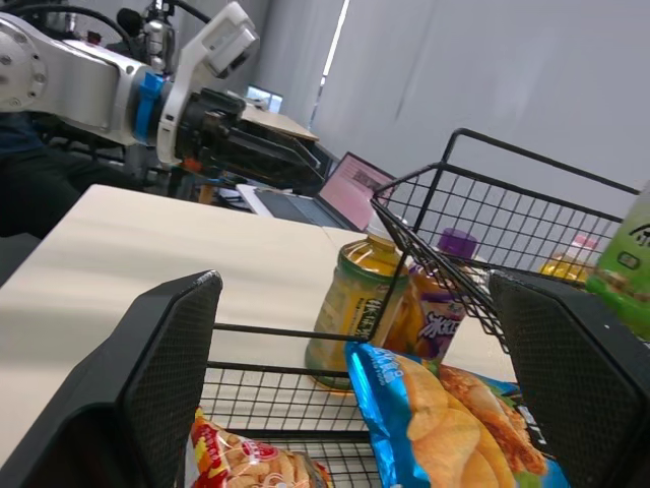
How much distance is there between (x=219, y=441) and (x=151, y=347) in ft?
0.532

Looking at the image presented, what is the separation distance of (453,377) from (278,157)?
7.93 inches

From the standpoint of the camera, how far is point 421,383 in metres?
0.240

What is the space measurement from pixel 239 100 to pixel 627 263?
29.0 cm

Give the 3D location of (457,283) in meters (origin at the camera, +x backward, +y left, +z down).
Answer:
(-0.192, -0.062, 0.018)

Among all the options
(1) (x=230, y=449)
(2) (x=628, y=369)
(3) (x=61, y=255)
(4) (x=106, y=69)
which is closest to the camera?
(2) (x=628, y=369)

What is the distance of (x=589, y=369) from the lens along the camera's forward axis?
66 millimetres

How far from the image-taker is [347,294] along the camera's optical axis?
319mm

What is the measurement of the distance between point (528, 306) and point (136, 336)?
78 mm

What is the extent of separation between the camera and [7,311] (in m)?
0.317

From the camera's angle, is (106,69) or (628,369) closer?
(628,369)

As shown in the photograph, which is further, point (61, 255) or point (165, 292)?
point (61, 255)

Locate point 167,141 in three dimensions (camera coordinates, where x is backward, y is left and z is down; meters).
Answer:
(-0.302, 0.124, -0.080)

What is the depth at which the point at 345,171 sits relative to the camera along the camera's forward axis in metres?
1.443

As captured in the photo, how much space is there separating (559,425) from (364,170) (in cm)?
133.3

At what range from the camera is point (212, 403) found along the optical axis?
293 millimetres

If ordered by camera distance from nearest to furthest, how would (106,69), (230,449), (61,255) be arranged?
(230,449) → (106,69) → (61,255)

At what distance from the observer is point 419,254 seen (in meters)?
0.220

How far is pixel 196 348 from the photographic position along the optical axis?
8.3 centimetres

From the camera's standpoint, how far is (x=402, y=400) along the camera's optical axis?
0.769 feet

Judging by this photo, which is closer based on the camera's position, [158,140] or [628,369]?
[628,369]

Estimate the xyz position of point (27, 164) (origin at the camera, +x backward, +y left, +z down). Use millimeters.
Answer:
(-1062, 818, -222)

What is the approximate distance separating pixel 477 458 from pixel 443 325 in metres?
0.142
